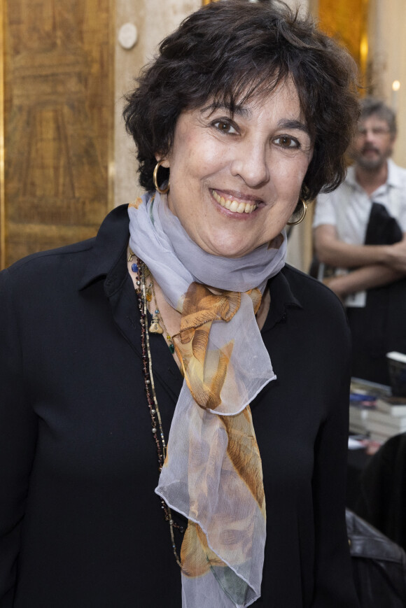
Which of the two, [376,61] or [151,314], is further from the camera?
[376,61]

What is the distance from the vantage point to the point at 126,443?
1275 millimetres

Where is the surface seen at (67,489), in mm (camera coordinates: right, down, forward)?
(-261, 357, 1262)

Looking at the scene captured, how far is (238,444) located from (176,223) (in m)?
0.48

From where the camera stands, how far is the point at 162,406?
1.34m

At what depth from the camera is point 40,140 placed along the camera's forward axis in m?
4.34

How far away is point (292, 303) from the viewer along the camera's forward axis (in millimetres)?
1518

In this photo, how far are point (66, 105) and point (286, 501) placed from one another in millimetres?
3411

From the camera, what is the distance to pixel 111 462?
126cm

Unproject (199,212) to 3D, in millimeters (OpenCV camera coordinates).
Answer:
(-6, -188, 1344)

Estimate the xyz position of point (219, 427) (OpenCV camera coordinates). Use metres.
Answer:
(0.03, 0.25, 1.34)

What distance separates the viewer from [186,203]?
1.35 meters

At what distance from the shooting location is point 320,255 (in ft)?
12.7

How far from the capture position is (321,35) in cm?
141

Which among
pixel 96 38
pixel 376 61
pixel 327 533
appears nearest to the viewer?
pixel 327 533

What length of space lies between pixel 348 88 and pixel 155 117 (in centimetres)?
44

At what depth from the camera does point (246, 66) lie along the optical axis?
129 centimetres

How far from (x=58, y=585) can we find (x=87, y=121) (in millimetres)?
3276

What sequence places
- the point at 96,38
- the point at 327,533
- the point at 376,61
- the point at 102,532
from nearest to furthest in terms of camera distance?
the point at 102,532 → the point at 327,533 → the point at 96,38 → the point at 376,61

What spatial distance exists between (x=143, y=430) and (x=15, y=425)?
0.25 meters

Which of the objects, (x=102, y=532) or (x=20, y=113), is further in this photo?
(x=20, y=113)

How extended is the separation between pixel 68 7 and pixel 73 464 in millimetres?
3637

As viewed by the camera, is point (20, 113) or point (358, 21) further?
point (358, 21)
